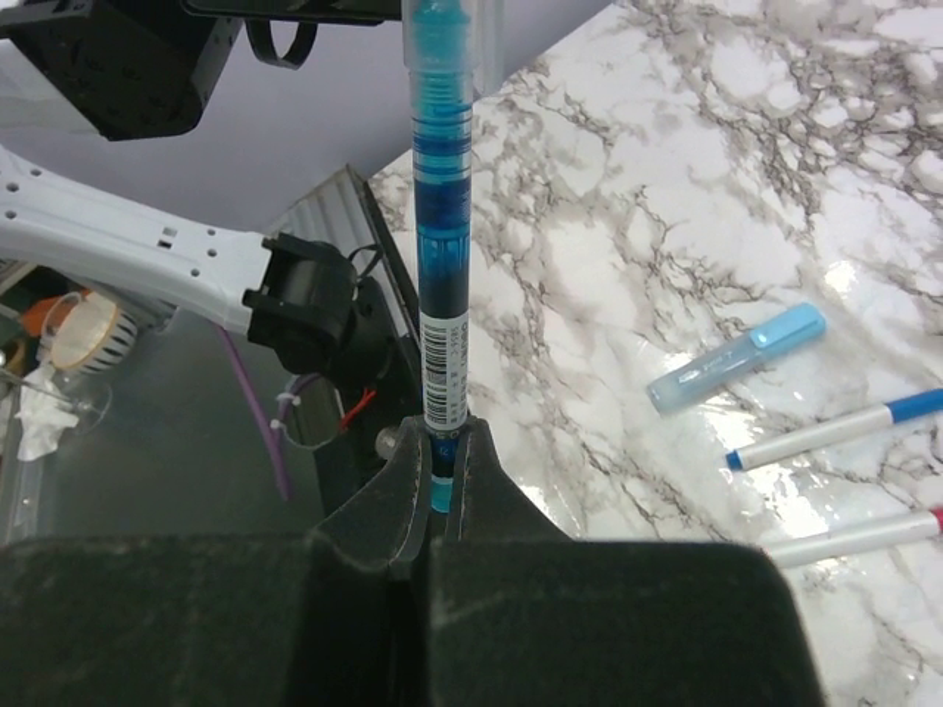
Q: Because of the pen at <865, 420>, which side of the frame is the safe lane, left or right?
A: Left
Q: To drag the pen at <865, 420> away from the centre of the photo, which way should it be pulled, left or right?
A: Right
